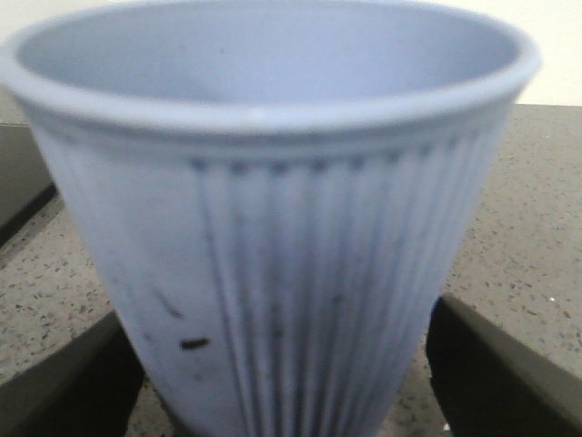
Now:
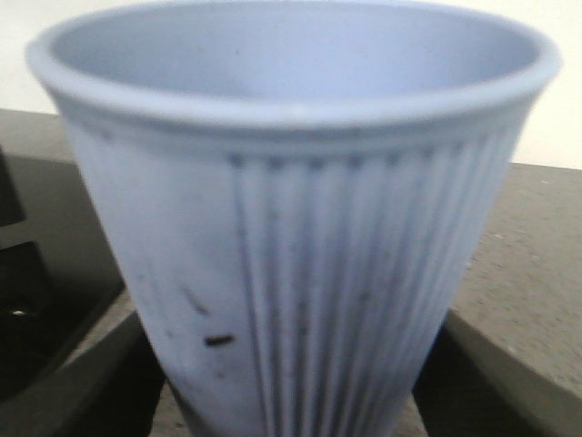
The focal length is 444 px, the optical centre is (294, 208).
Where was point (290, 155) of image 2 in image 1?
moved
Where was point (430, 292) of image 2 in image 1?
moved
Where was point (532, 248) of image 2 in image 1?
hidden
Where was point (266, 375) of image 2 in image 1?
moved
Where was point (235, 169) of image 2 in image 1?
moved
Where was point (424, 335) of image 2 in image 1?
on the gripper
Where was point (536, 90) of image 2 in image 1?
moved
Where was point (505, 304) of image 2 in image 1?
hidden
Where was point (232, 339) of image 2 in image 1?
moved
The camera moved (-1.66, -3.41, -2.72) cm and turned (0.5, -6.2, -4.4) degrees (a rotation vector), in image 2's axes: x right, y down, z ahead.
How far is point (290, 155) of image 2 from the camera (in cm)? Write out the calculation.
Same point in image 1: it moved, so can't triangulate
Estimated depth ≈ 4.6 cm
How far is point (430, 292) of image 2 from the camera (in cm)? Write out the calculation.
Same point in image 1: it moved, so can't triangulate
Estimated depth ≈ 6.5 cm
